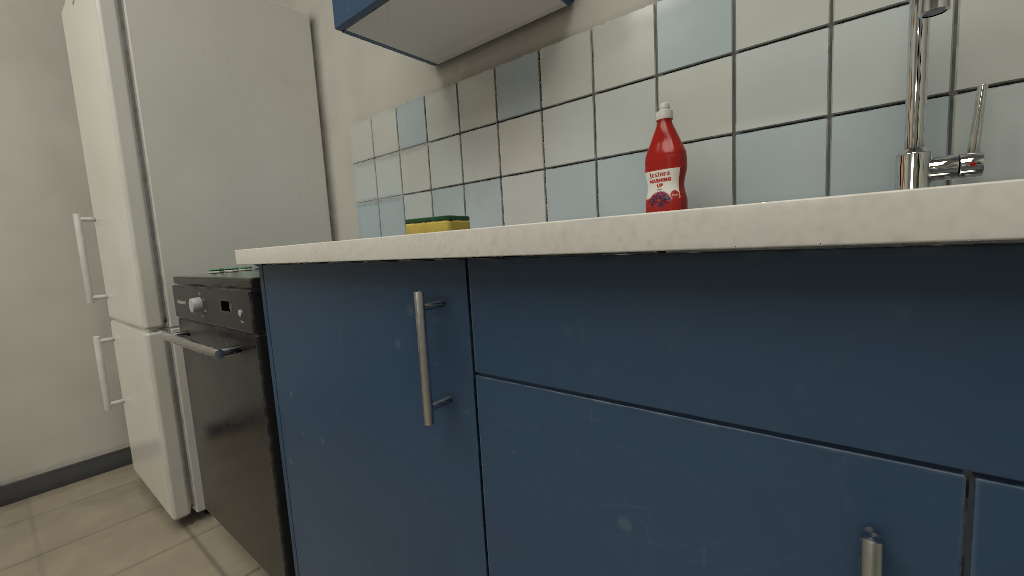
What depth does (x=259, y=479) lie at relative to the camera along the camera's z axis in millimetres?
1028

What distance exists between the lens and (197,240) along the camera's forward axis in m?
1.454

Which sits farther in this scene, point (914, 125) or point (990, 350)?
point (914, 125)

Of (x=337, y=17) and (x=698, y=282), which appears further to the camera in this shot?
(x=337, y=17)

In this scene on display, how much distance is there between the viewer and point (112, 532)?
4.755 feet

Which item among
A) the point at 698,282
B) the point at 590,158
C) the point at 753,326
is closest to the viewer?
the point at 753,326

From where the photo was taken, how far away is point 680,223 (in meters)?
0.319

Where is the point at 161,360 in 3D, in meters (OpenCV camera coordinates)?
(-1.129, 0.234, 1.386)

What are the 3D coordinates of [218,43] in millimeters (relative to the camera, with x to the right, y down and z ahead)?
(-1015, -846, 1489)

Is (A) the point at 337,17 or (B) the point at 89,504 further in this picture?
(B) the point at 89,504

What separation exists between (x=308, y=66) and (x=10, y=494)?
2.027 meters

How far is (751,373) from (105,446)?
257.1cm

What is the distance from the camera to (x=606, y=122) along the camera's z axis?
1.002 meters

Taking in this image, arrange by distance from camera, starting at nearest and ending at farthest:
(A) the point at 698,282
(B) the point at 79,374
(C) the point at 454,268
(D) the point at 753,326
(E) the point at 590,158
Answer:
(D) the point at 753,326 → (A) the point at 698,282 → (C) the point at 454,268 → (E) the point at 590,158 → (B) the point at 79,374

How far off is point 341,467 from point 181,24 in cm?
154.7

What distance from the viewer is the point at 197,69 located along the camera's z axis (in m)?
1.444

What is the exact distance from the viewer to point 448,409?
575 millimetres

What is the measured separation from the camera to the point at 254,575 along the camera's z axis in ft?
3.989

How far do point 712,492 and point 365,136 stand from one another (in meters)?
1.604

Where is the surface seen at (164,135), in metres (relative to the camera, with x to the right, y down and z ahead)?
(-1.114, -0.489, 1.380)

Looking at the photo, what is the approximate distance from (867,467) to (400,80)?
1.546 meters

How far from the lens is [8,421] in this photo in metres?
1.662

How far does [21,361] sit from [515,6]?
2.251 metres
